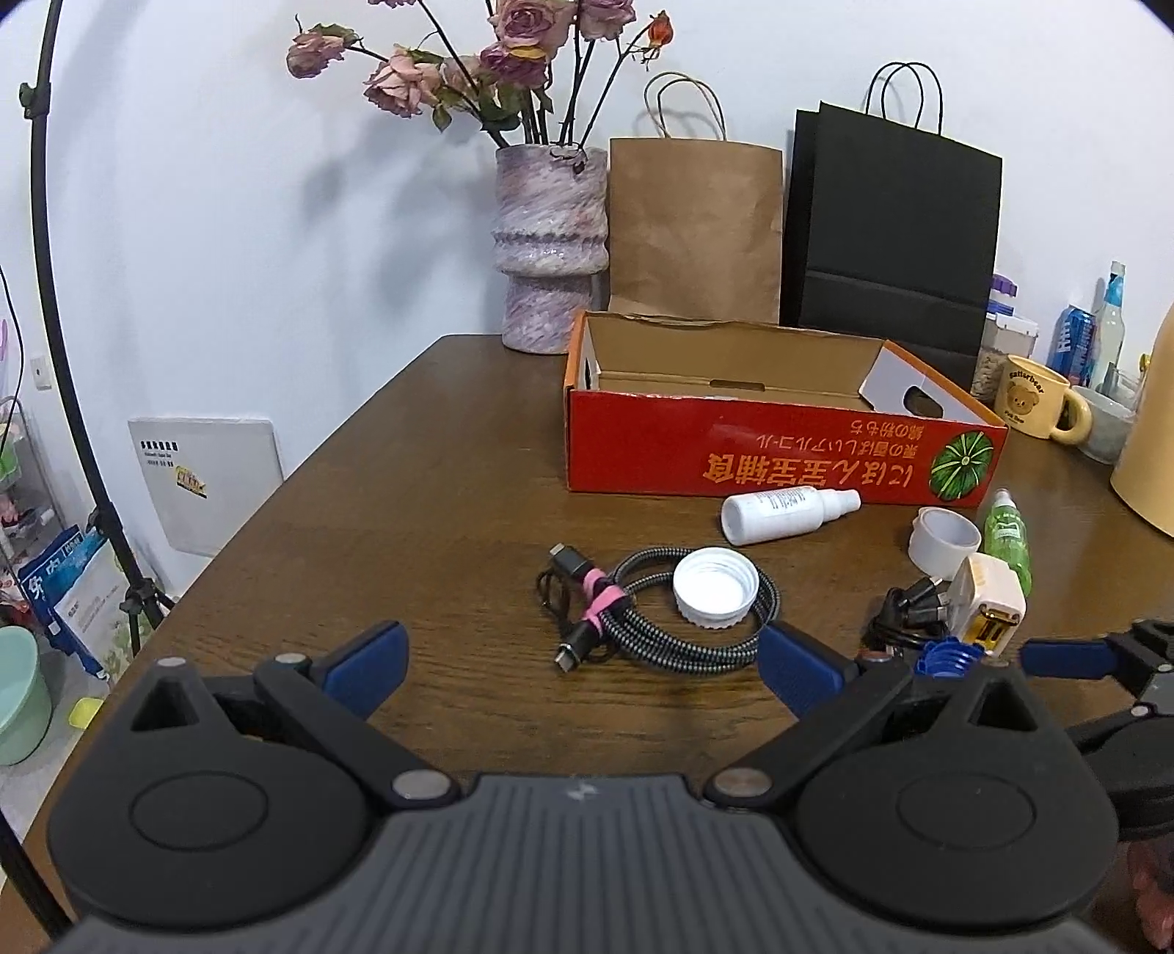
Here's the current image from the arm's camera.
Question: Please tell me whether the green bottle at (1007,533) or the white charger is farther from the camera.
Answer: green bottle

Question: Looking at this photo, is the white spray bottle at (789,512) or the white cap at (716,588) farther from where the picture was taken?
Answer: white spray bottle

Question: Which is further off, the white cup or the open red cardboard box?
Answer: open red cardboard box

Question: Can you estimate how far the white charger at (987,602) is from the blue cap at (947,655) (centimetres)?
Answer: 4.0

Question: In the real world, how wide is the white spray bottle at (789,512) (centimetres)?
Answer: 2.8

